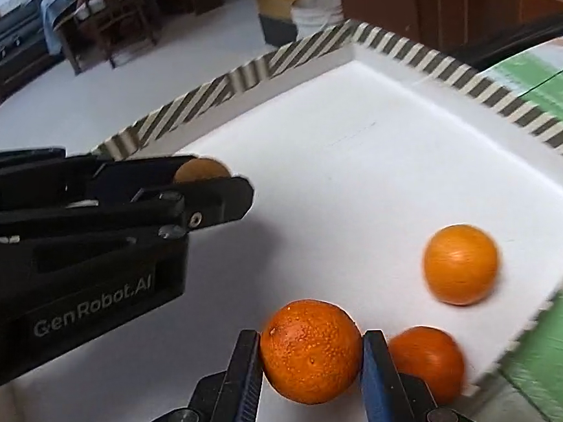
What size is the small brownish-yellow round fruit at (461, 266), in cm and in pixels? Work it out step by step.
Real size ≈ 3.3 cm
Edges: (461, 224), (461, 305)
Size in pixels = 305 − 224 = 81 px
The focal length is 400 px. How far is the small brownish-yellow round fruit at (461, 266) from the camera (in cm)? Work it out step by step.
Distance from the camera = focal length × real size / size in pixels = 400 × 3.3 / 81 = 16.3 cm
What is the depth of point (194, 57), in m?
2.326
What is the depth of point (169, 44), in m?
2.630
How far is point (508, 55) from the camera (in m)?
0.302
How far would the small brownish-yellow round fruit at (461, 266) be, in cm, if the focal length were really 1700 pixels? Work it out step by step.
Distance from the camera = focal length × real size / size in pixels = 1700 × 3.3 / 81 = 69.3 cm
